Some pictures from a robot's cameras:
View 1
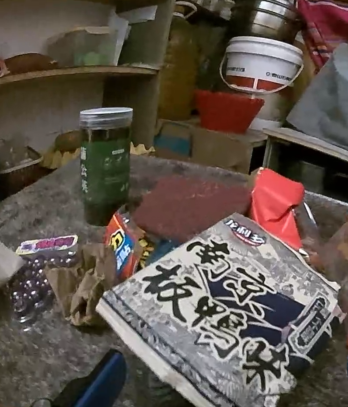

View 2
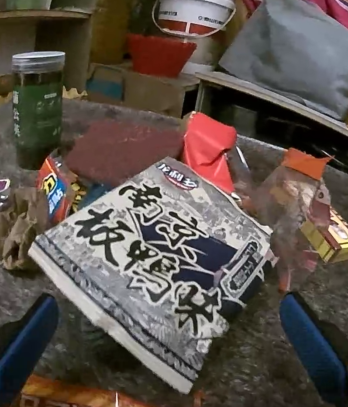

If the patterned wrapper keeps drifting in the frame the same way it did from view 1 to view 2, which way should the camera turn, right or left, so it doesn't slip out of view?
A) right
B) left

B

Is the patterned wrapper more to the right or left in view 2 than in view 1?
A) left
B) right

A

